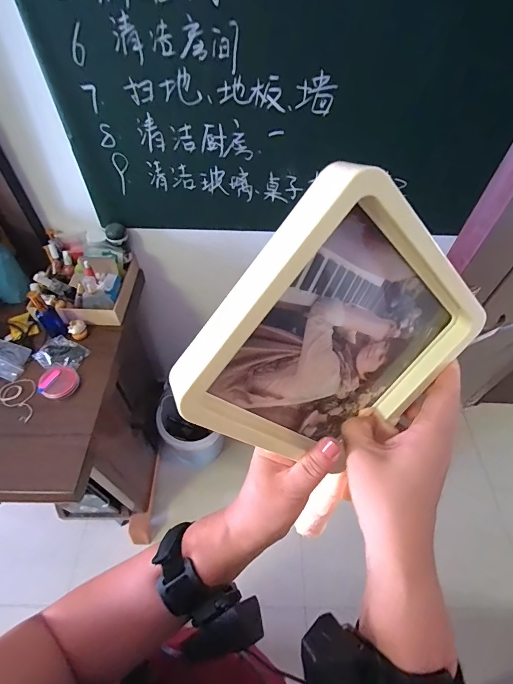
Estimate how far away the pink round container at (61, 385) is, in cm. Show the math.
Endpoints: (37, 382), (80, 382)
Physical size ≈ 9.5 cm
Apparent size = 80 − 37 = 43 px
Focal length ≈ 350 px
Depth = focal length × physical size ÷ apparent size = 350 × 9.5 ÷ 43 = 77.3 cm
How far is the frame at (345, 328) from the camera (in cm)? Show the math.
Endpoints: (385, 171), (193, 424)
Physical size ≈ 22.4 cm
Apparent size = √((385 − 193)² + (424 − 171)²) = 318 px
Depth = focal length × physical size ÷ apparent size = 350 × 22.4 ÷ 318 = 24.7 cm
